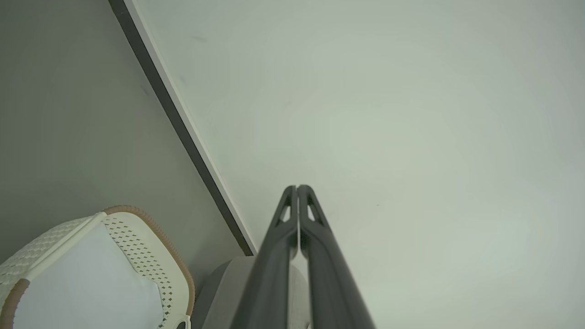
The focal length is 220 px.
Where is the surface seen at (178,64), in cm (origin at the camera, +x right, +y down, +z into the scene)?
(-31.3, -29.9, 59.4)

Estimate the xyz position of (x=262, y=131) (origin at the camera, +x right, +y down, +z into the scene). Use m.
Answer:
(-0.092, -0.131, 0.677)

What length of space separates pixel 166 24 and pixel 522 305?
182.0 cm

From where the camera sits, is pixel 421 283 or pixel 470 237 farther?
pixel 421 283

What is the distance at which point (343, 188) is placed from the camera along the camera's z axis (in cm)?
75.9

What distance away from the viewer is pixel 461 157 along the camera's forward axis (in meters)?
0.647

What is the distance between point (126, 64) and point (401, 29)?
686 mm

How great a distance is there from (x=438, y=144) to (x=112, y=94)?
0.868m

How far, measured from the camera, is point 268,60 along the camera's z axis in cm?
56.4

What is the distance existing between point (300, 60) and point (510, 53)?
49.3 cm

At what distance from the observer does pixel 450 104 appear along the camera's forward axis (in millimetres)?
571

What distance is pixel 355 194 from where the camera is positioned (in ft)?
2.519

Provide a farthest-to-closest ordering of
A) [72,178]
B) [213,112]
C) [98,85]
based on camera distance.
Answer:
[213,112] → [98,85] → [72,178]

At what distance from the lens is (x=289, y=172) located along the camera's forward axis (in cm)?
74.9

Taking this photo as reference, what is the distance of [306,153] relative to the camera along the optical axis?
0.701m

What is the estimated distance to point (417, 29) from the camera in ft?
1.611

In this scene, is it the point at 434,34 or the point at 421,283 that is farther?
the point at 421,283

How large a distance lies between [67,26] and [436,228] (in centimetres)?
118.1

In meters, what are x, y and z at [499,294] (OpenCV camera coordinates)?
(0.955, 0.556, 0.975)

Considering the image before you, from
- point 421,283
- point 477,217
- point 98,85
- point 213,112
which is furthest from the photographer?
point 421,283

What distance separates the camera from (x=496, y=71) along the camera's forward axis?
0.512 m

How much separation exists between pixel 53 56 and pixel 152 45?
0.221 m
